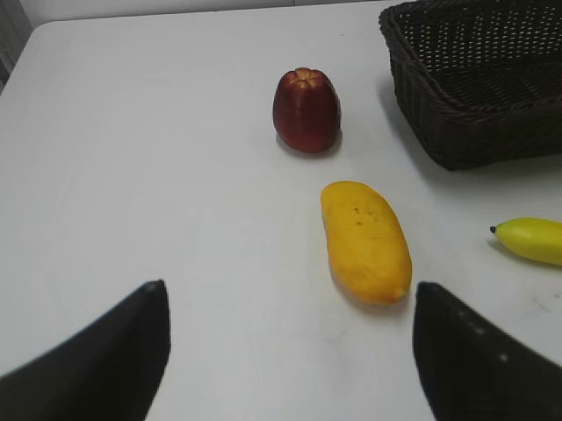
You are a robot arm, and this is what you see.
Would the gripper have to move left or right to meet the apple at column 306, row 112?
Right

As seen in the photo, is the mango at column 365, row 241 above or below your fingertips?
Above

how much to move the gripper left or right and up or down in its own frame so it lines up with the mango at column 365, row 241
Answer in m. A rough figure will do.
Right: 0.06 m, then down: 0.08 m

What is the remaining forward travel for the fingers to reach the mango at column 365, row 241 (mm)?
Roughly 203 mm

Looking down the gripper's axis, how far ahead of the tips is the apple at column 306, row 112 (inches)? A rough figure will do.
Roughly 14 in

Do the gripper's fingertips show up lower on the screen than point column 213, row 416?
No

